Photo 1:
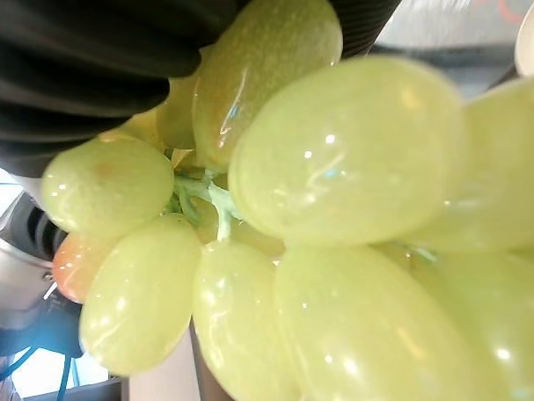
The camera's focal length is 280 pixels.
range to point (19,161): 6 cm
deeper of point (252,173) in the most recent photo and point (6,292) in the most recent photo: point (6,292) in the most recent photo
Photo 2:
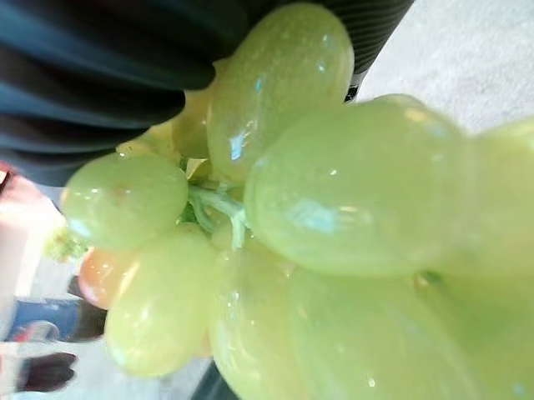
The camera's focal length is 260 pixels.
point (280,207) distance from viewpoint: 6 cm
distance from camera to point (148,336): 7 cm
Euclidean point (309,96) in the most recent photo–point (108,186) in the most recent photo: 5 cm
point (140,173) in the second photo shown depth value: 7 cm
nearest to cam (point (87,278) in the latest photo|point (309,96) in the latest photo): point (309,96) in the latest photo
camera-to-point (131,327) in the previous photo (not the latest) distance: 7 cm
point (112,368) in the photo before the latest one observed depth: 7 cm
